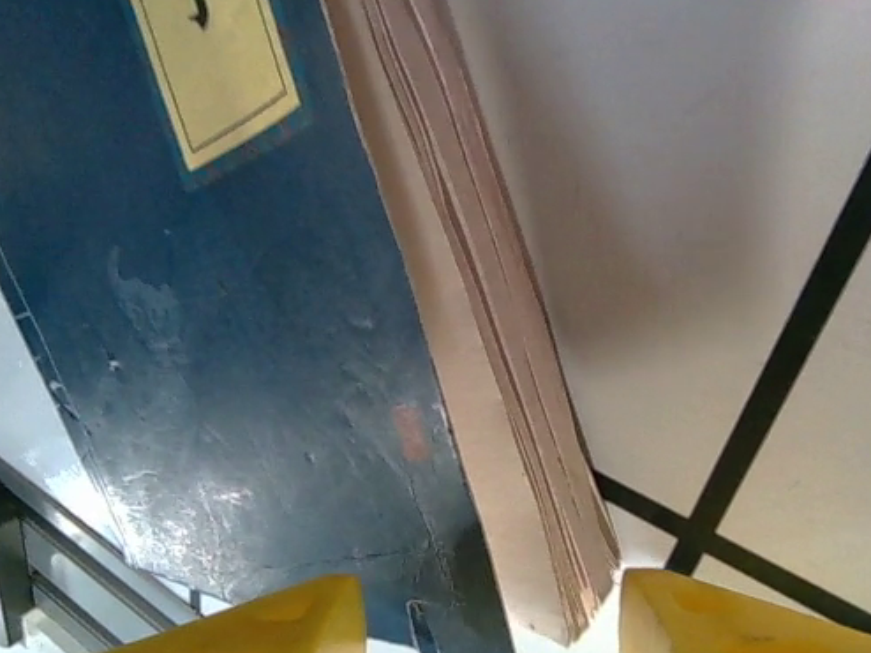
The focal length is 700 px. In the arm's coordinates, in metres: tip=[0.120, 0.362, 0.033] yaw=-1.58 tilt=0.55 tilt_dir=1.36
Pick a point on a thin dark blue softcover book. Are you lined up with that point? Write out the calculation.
Thin dark blue softcover book: at (134, 110)
Spot straight below the gripper: (537, 551)
Error right in the picture ~ -0.068 m
Error up in the picture ~ 0.063 m
Picture right, in the arm's axes = (cos(yaw), sin(yaw)) = (cos(-1.58), sin(-1.58)) = (-0.009, -1.000)
Picture up, in the arm's axes = (-sin(yaw), cos(yaw)) = (1.000, -0.009)
Move = error right * picture right + error up * picture up = -0.068 * (-0.009, -1.000) + 0.063 * (1.000, -0.009) = (0.064, 0.067) m
Goal = tip + move = (0.120, 0.362) + (0.064, 0.067) = (0.184, 0.429) m
Distance to move = sqrt(0.064**2 + 0.067**2) = 0.093 m
Lined up (within 0.02 m)? 0.093 >= 0.02, so no
